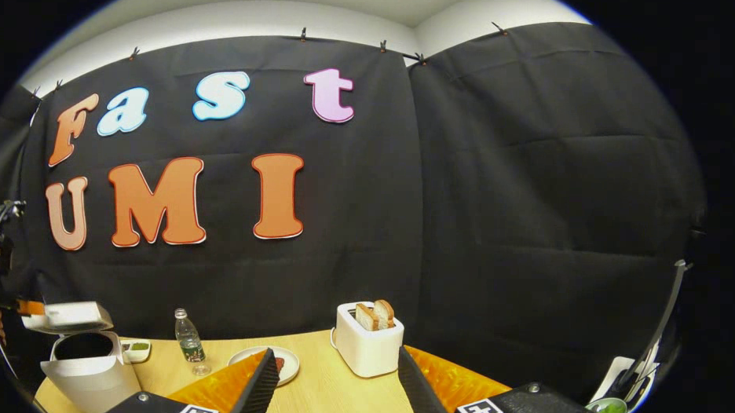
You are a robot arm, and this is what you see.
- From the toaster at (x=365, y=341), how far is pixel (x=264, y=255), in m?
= 0.453
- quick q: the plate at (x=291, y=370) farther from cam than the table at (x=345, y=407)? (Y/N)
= Y
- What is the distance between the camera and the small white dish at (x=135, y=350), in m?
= 0.382
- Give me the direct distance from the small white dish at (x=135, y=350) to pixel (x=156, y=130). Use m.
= 0.818
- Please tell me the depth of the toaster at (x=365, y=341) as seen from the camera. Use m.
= 0.462
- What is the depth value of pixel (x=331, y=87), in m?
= 0.827
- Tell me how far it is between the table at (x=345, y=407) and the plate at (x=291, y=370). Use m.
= 0.194
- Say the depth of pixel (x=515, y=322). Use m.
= 0.601
